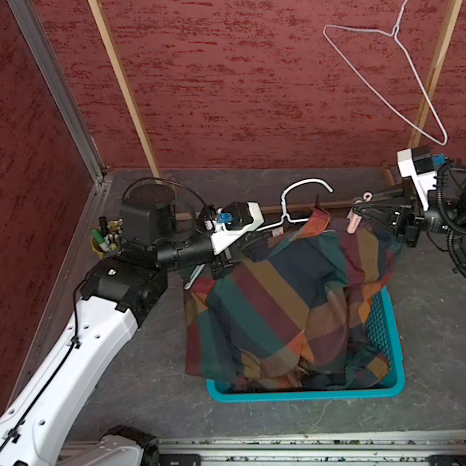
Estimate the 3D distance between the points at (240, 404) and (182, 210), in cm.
46.7
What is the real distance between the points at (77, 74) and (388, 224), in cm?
82.7
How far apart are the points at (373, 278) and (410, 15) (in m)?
0.568
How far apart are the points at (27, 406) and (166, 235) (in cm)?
23.7
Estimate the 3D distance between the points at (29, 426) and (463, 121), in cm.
109.3
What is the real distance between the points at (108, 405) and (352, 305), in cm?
51.2
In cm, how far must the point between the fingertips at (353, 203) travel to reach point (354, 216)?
2.1
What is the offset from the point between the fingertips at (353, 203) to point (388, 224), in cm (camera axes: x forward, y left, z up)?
-1.1, -5.3, -3.2
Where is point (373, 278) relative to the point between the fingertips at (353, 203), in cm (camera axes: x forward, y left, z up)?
4.6, -4.2, -12.7
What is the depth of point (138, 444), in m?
0.651
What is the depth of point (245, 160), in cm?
124.4
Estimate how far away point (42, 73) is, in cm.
98.8
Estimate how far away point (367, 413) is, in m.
0.827
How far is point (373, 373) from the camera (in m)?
0.761
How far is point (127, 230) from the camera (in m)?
0.544
